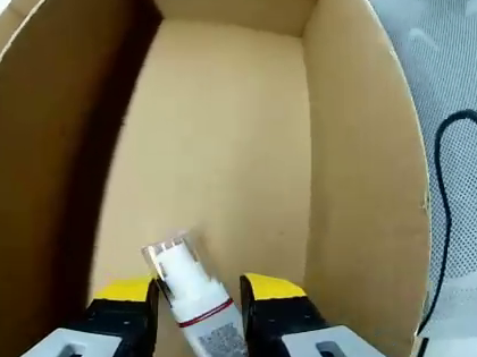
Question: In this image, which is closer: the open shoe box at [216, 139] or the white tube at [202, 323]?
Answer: The nearer one is the white tube.

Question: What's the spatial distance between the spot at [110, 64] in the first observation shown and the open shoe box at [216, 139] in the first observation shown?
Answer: Roughly 9.3 centimeters in a straight line.

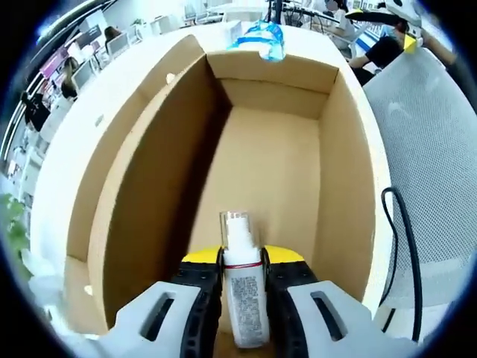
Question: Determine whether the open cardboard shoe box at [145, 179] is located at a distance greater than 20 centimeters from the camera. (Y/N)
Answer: N

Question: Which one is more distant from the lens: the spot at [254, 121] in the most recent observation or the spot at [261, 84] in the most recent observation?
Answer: The more distant is the spot at [254, 121] in the most recent observation.

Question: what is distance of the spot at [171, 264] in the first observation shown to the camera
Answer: It's about 10.8 centimeters away.

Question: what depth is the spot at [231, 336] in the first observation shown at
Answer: About 9.1 centimeters.

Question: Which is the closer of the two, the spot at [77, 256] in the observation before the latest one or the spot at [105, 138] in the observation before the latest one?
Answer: I'd say the spot at [77, 256] in the observation before the latest one.

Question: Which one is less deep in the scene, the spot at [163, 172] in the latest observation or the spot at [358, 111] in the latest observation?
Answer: The spot at [358, 111] in the latest observation is the nearer one.

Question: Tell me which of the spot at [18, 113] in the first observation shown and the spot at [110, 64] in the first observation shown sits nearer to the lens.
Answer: The spot at [18, 113] in the first observation shown is closer to the camera.

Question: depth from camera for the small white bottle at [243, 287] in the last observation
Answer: It's 8.7 centimeters away.

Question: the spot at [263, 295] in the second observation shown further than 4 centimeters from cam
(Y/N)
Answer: Y

